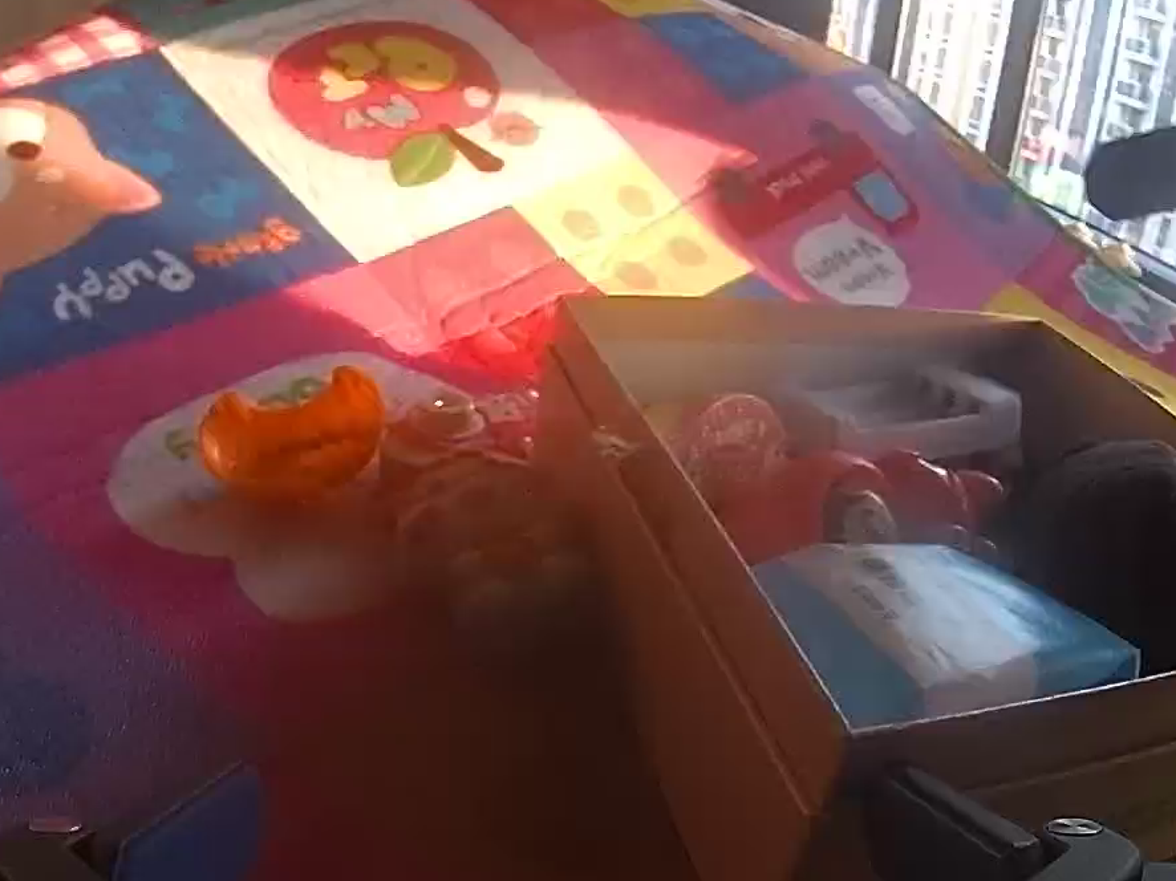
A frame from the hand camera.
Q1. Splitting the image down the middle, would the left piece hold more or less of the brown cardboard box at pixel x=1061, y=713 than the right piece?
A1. less

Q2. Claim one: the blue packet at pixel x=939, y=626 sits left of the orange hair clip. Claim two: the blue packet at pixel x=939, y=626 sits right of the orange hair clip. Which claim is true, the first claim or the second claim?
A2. the second claim

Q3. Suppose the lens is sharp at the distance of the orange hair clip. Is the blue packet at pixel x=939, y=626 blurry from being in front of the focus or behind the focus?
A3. in front of the focus

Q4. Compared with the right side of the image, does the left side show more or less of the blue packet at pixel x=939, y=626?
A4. less

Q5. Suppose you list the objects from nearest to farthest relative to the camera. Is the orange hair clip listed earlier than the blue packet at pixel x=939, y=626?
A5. no

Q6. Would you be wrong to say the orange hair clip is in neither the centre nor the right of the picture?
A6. no

